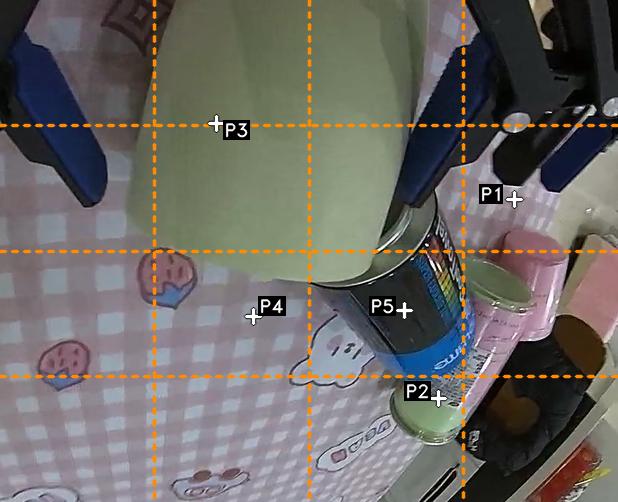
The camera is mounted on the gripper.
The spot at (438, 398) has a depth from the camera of 25.8 cm.
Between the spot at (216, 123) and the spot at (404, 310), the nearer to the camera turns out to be the spot at (216, 123).
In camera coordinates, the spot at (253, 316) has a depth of 20.1 cm.
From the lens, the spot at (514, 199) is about 27.7 cm away.
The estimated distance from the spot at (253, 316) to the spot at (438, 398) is 15.3 cm.
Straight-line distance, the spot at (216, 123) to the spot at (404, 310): 10.4 cm.
